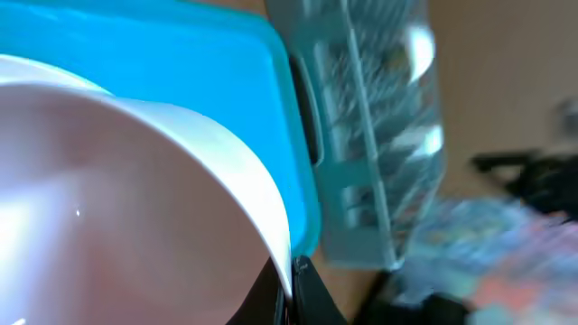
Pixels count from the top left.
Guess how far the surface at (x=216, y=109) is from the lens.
30.1cm
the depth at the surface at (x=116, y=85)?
22.3cm
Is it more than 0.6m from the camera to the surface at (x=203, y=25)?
nope
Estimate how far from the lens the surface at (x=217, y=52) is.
30.6cm
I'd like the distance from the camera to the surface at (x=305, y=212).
41.9cm
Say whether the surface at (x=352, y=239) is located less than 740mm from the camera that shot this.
yep
